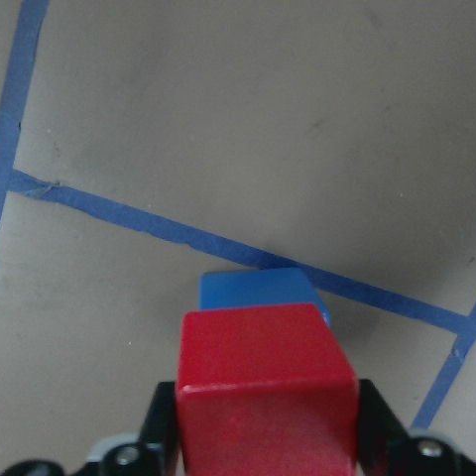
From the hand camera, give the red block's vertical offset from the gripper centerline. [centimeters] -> up: 2 centimeters
